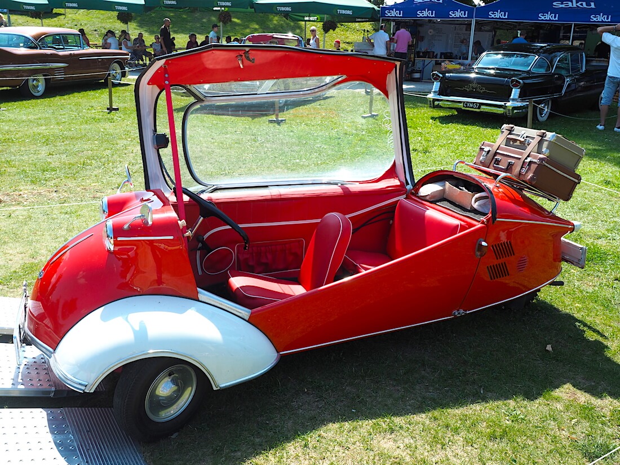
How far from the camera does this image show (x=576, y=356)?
3.68m

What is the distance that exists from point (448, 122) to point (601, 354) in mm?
8021

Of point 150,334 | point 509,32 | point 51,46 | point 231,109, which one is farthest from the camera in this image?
point 509,32

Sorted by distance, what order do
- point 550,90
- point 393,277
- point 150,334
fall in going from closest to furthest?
point 150,334, point 393,277, point 550,90

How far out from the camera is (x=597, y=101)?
1259 cm

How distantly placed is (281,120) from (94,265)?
1808 mm

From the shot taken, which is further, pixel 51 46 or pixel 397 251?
pixel 51 46

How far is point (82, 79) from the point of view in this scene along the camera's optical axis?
14.5 m

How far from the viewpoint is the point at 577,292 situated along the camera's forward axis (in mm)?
4512

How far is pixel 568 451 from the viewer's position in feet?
9.41

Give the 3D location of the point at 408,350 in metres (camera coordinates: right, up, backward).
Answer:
(0.66, -0.79, -3.69)

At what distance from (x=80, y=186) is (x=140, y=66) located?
12.8 meters

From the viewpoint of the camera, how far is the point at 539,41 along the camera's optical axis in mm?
18500

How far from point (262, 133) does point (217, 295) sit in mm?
1249

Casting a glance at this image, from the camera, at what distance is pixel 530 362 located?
3.60 meters

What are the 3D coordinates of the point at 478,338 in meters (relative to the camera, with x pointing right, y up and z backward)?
(1.18, -0.74, -3.85)

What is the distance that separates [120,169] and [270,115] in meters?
4.51

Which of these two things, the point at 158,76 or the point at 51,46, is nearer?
the point at 158,76

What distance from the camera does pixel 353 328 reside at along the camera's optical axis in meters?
3.33

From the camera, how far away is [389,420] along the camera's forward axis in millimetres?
3055

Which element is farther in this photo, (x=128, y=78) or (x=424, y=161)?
(x=128, y=78)

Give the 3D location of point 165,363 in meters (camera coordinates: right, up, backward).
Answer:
(-0.71, -0.65, -2.71)

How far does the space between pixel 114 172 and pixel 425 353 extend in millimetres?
5547
